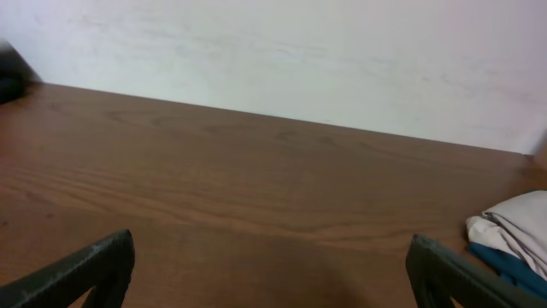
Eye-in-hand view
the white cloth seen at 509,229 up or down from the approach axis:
down
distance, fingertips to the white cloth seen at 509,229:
35.8 cm
